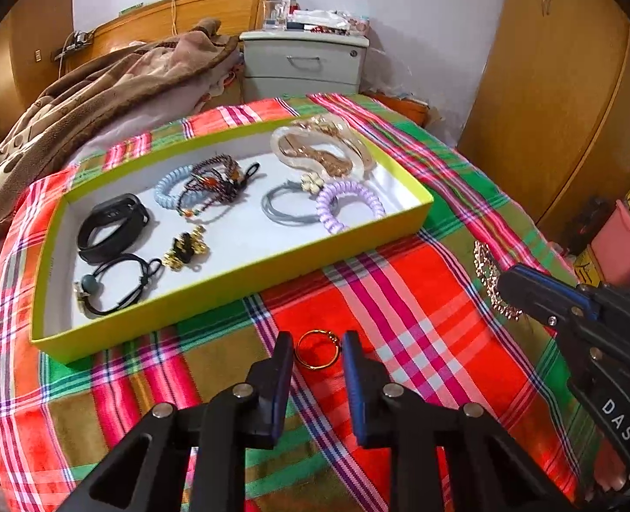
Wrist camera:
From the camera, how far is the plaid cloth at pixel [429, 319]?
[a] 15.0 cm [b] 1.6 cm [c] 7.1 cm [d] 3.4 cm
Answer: [a]
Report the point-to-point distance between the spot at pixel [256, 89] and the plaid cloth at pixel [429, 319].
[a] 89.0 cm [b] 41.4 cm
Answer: [a]
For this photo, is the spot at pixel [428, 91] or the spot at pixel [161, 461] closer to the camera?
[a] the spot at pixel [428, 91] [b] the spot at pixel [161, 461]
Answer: [b]
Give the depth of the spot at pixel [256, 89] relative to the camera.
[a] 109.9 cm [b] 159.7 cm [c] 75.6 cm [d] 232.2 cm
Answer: [c]
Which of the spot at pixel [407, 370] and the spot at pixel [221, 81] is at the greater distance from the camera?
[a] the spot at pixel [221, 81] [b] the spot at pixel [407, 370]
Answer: [a]
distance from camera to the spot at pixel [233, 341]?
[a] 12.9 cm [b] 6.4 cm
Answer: [a]
